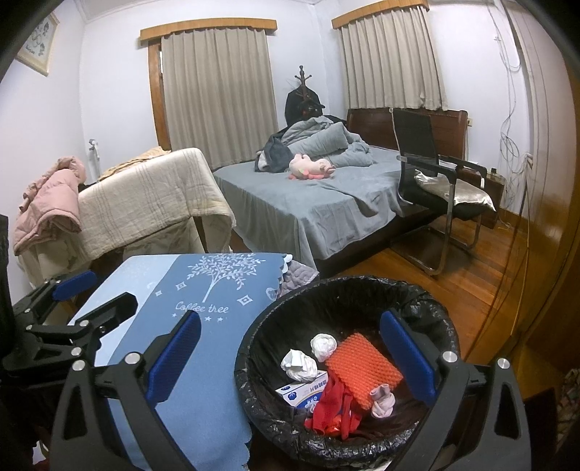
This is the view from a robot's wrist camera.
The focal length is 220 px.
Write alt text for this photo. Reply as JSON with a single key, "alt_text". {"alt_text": "A bedroom with a grey-covered bed, a black office chair, a table with a blue cloth, and a black-lined bin in front of black robot arms."}
Checking: how far is the chair located at (435,181) from the bed located at (312,203)? Measure in millimeters. Around 804 mm
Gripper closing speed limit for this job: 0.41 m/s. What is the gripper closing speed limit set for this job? 0.41 m/s
Tell me the distance from the viewpoint to the orange sheet located at (363,366). Measure in millimeters. Around 352 mm
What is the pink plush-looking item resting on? The bed
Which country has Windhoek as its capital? Namibia
What's the range from the camera to the small white-and-blue box located at (305,393)? Measure in millimeters. Around 344 mm
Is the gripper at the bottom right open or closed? Open
